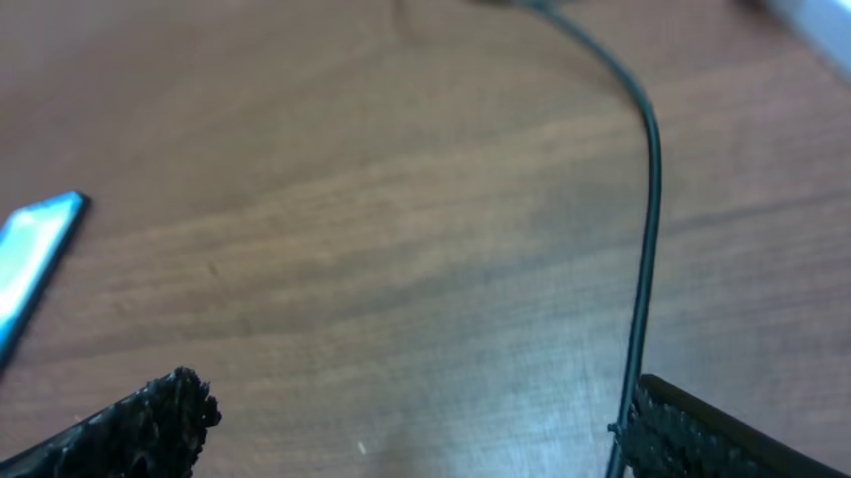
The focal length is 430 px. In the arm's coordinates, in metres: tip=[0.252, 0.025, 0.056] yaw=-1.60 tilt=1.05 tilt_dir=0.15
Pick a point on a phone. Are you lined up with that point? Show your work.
Phone: pixel (40, 226)
Where the gripper would land if lowered straight down: (481, 442)
Error right in the picture ≈ -0.321 m
Error up in the picture ≈ 0.160 m
Picture right, in the arm's axes = (cos(yaw), sin(yaw)) = (cos(-1.60), sin(-1.60)) = (-0.029, -1.000)
Picture up, in the arm's axes = (-sin(yaw), cos(yaw)) = (1.000, -0.029)
Move = error right * picture right + error up * picture up = -0.321 * (-0.029, -1.000) + 0.160 * (1.000, -0.029) = (0.169, 0.316) m
Target = tip + move = (0.252, 0.025) + (0.169, 0.316) = (0.421, 0.341) m
Length of the move = sqrt(0.169^2 + 0.316^2) = 0.358 m
Lined up (within 0.02 m)? 0.358 >= 0.02, so no
